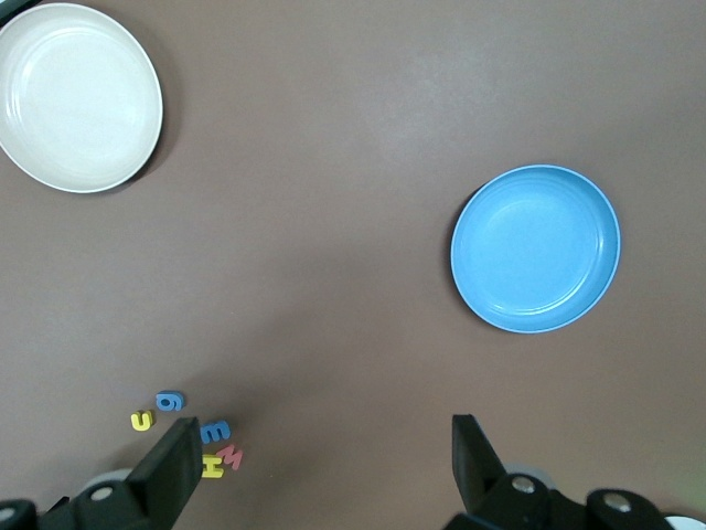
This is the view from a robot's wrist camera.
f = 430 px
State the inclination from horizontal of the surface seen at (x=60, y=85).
2 degrees.
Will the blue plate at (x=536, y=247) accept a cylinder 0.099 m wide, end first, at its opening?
Yes.
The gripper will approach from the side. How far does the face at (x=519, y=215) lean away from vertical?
89 degrees.
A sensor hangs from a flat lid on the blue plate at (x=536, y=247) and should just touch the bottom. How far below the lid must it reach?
0.020 m.
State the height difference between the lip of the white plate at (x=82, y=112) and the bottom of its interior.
0.013 m.
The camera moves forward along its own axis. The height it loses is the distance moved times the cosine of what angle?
10 degrees.
